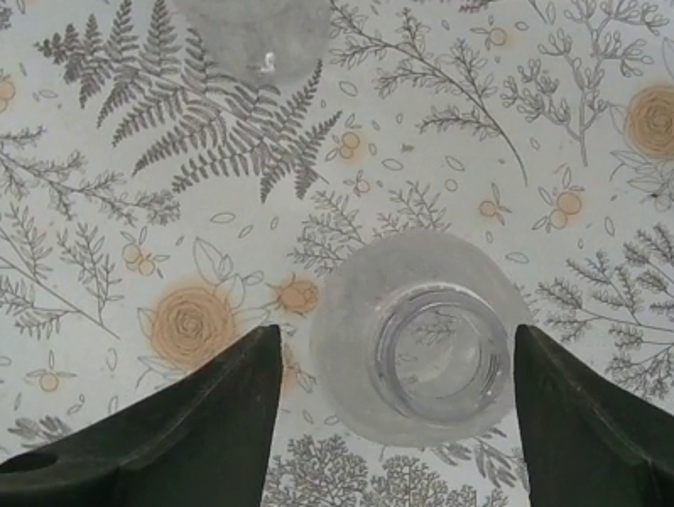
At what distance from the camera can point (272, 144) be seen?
34.4 cm

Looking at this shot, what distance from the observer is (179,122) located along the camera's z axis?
347 mm

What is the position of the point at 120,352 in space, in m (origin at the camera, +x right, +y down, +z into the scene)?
(-0.108, 0.050, 0.347)

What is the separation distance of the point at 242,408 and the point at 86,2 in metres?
0.304

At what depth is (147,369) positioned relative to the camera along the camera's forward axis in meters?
0.346

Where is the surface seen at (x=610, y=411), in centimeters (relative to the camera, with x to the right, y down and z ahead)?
(3.9, 2.3, 9.1)

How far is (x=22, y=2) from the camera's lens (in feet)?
1.160

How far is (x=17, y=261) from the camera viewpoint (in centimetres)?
35.1

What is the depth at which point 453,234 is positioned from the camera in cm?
33.8

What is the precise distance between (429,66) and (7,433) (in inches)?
11.18

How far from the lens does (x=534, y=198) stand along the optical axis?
1.098 ft

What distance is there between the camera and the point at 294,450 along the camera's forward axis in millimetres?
340

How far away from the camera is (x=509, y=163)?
0.336 meters

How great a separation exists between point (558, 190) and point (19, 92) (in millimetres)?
280

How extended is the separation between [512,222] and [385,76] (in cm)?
9.9

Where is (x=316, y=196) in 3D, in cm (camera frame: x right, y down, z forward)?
(-1.0, -2.9, 34.2)

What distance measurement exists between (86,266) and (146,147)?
67mm

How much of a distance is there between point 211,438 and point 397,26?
28.7 centimetres
